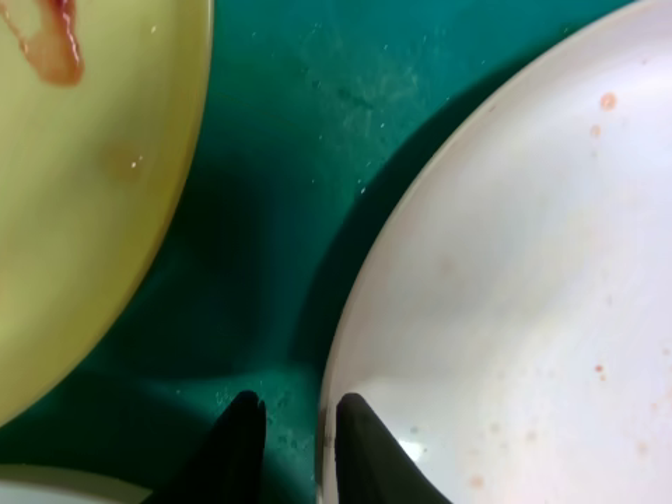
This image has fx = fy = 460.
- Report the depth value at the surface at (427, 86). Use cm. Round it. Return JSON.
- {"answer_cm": 10}
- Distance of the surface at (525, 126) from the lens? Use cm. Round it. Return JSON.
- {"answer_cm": 10}
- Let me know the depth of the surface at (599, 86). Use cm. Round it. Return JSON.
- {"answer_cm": 10}
